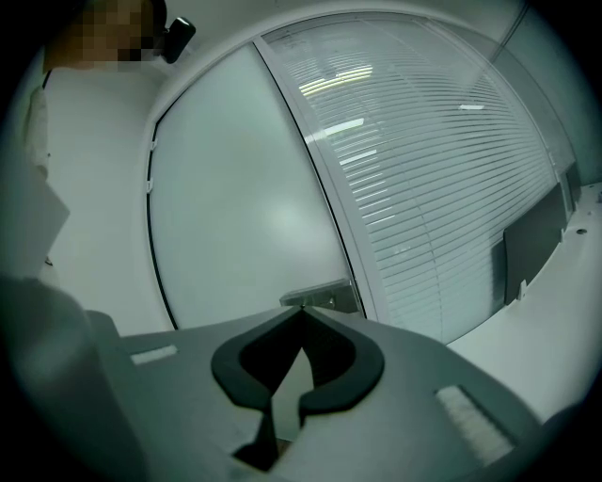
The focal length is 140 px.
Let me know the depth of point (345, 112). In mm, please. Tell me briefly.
The image puts point (345, 112) at a depth of 302 mm.
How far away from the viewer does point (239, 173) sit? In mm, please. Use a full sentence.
The distance from the camera to point (239, 173) comes out to 394 mm.
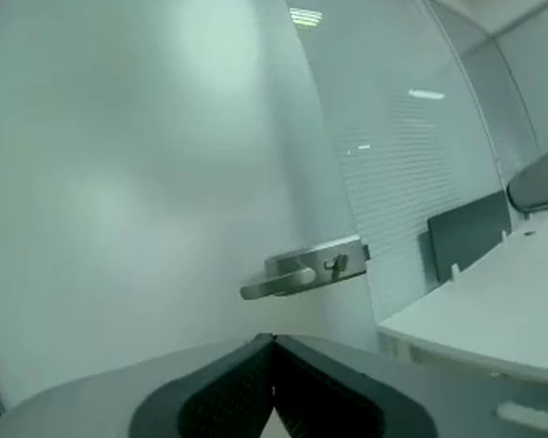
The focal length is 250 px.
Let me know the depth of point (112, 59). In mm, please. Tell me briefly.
The image puts point (112, 59) at a depth of 502 mm.
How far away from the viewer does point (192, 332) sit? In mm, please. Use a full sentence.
The distance from the camera to point (192, 332) comes out to 500 mm.
